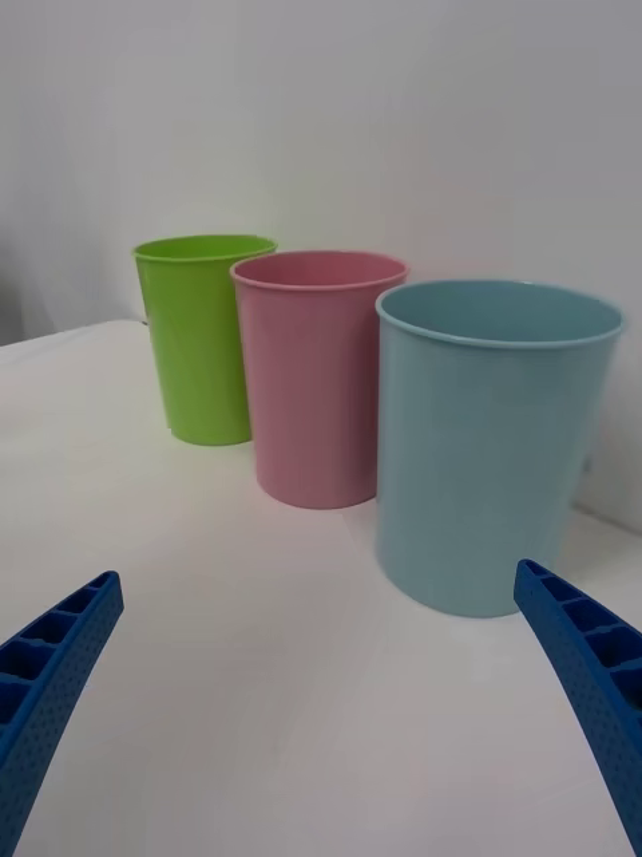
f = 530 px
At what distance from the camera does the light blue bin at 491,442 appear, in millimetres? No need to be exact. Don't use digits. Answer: three hundred thirty-one millimetres
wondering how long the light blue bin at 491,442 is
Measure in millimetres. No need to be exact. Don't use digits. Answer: two hundred sixty-five millimetres
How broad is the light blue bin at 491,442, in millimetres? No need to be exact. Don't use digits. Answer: one hundred forty-three millimetres
